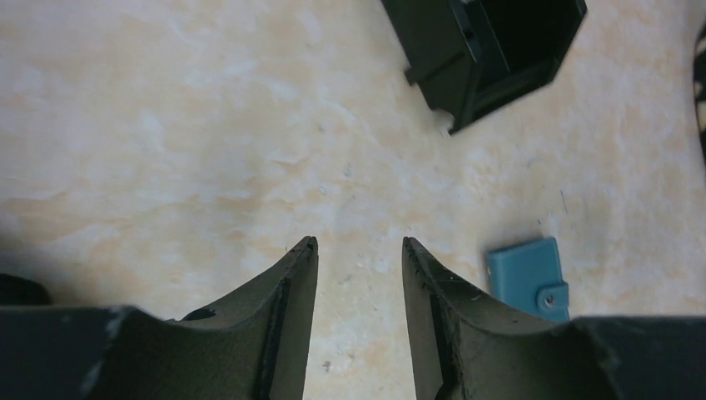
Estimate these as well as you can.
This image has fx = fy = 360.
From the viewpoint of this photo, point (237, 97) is 24.9 centimeters away.
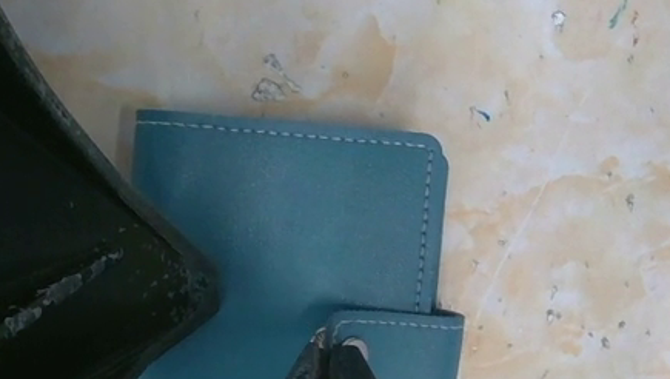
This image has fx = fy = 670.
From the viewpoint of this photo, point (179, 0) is 16.5 centimeters away.
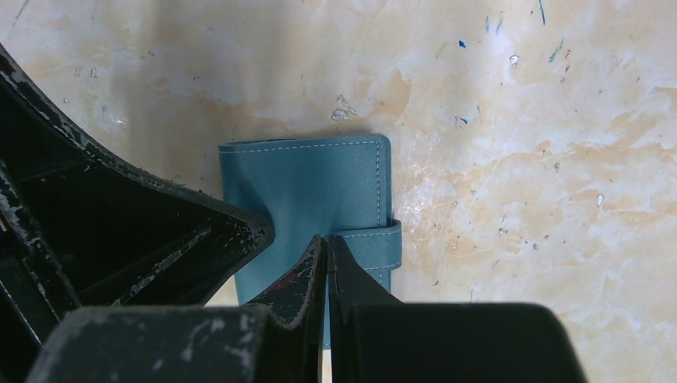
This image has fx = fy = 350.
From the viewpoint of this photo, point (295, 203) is 15.6 centimeters away.
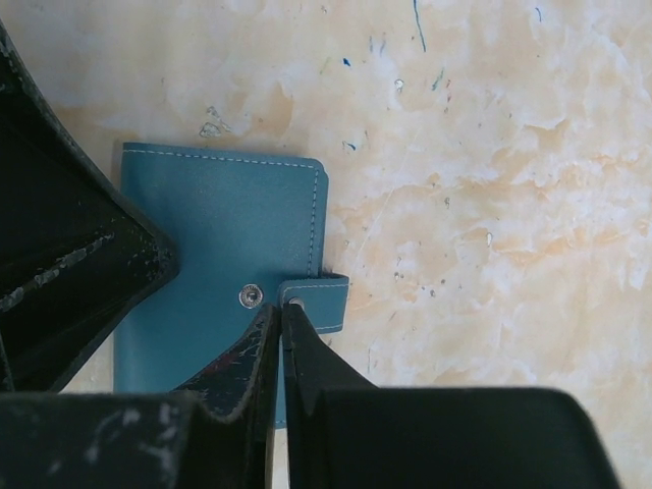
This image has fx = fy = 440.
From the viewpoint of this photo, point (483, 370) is 22.6 centimeters away.
